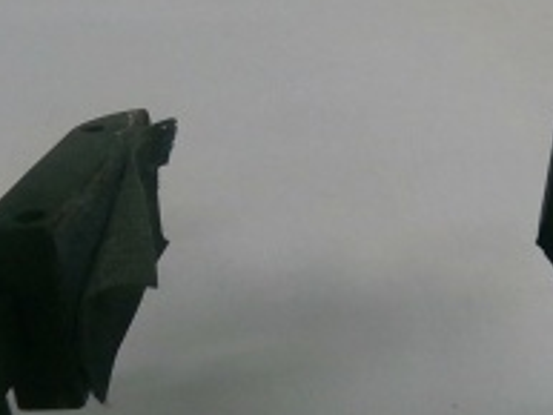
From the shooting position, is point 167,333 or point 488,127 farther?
point 488,127

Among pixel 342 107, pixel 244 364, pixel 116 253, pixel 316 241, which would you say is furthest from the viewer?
pixel 342 107

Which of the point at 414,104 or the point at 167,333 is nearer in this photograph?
the point at 167,333

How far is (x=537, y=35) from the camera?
21.2cm

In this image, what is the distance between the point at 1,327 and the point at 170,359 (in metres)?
0.048

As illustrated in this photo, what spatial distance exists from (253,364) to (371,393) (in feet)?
0.078

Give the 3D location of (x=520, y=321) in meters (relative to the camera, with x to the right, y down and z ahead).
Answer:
(0.055, 0.026, 0.137)

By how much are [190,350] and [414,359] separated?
0.045 metres

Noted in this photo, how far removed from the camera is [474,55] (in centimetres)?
19.8

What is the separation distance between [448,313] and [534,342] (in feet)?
0.066

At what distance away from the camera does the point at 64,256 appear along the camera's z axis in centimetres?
7.7

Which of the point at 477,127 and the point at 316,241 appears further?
the point at 477,127

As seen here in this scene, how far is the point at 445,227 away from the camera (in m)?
0.151

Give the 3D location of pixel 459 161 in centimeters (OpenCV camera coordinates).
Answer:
(5.0, -1.2, 16.6)

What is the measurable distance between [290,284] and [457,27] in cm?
12.1

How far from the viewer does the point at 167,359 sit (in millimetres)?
120

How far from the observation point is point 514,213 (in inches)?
6.19

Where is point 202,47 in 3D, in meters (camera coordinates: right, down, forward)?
(-0.021, -0.046, 0.178)

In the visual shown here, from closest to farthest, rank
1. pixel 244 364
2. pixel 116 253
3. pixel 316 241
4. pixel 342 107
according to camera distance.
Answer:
pixel 116 253 → pixel 244 364 → pixel 316 241 → pixel 342 107

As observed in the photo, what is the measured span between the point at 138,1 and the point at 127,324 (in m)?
0.121

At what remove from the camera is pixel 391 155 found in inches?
6.43

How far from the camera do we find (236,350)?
12.3 cm

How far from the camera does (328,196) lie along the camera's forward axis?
5.93 inches
